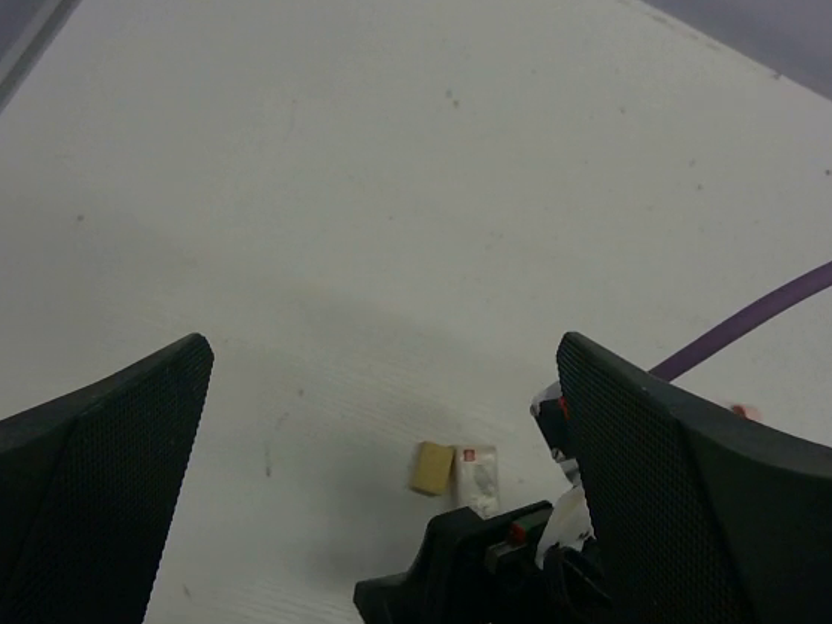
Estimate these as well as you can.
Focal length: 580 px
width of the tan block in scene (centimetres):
3
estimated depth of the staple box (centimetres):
40
